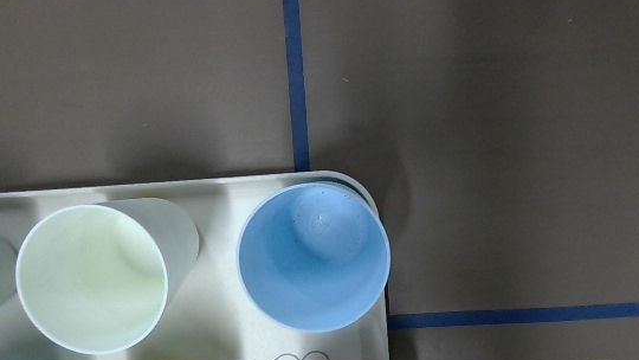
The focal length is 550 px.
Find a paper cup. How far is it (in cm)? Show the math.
Location: (101, 267)
Edges: (101, 204), (117, 351)
Span in pixels = sqrt((117 - 101)**2 + (351 - 204)**2) = 148 px
Actual span ~ 7.8 cm
Distance = focal length * actual span / span in pixels = 550 * 7.8 / 148 = 29.0 cm
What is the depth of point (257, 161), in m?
0.348
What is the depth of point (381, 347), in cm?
36.5
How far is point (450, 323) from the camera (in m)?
0.365
